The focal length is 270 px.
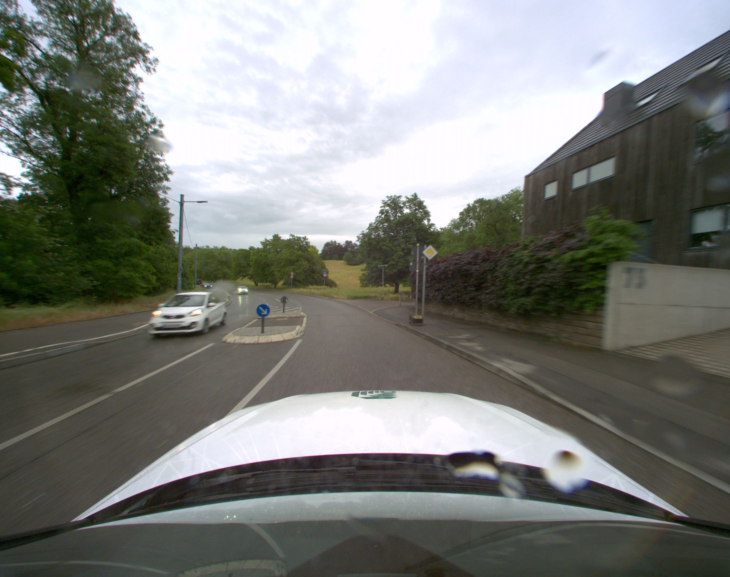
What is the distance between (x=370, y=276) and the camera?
114 feet

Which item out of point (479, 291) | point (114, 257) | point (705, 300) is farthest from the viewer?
point (114, 257)

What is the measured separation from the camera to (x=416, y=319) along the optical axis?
10.0 metres

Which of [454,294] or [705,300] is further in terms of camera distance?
[454,294]

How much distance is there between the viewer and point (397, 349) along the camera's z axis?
669 centimetres

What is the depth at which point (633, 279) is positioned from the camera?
18.8 feet

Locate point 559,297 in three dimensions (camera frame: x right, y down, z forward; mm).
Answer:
(4738, 274, 6833)

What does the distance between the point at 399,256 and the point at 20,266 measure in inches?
1071

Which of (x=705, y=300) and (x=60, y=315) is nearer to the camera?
(x=705, y=300)

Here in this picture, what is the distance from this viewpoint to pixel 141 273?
819 inches

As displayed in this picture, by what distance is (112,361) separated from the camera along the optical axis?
6.05m

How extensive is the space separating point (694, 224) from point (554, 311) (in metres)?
6.88

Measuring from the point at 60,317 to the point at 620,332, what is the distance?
17.7 m

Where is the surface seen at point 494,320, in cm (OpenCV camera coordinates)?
(429, 114, 939)

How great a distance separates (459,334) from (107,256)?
24823 mm

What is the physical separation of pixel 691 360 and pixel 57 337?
50.5ft

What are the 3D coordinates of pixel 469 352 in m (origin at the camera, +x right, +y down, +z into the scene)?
(2.06, 1.34, 5.67)

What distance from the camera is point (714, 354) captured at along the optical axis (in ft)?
16.0

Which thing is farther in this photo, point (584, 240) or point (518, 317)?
point (518, 317)

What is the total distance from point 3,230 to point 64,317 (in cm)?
485

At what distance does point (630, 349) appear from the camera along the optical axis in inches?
221

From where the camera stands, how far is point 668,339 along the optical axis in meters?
5.92

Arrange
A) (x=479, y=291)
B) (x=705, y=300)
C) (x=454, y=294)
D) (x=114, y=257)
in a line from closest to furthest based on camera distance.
1. (x=705, y=300)
2. (x=479, y=291)
3. (x=454, y=294)
4. (x=114, y=257)
